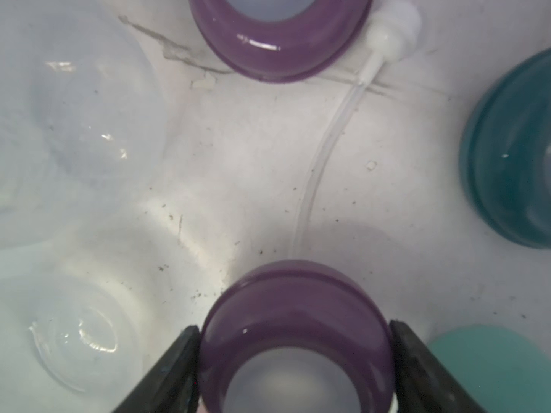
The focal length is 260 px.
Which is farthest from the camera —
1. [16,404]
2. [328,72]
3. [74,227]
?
[16,404]

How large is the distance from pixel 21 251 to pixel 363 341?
0.158 meters

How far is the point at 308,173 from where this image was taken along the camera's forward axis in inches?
4.26

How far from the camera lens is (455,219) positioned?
0.104 m

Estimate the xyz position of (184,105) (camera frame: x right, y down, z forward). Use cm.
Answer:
(-3.8, -4.1, 11.0)

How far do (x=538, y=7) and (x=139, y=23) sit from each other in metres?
0.157

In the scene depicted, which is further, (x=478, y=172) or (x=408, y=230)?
(x=408, y=230)

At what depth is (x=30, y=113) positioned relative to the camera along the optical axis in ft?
0.394

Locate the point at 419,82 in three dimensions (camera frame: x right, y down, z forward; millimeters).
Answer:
(58, -46, 97)

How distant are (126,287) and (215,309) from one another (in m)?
0.065

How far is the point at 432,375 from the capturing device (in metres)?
0.068

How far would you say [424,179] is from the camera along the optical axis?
0.102 m

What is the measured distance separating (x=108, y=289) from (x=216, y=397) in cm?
8.0

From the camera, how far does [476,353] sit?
0.103m

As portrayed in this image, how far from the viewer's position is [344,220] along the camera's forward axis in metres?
0.110

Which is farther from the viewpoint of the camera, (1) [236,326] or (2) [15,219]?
(2) [15,219]

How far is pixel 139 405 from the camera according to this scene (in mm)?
67
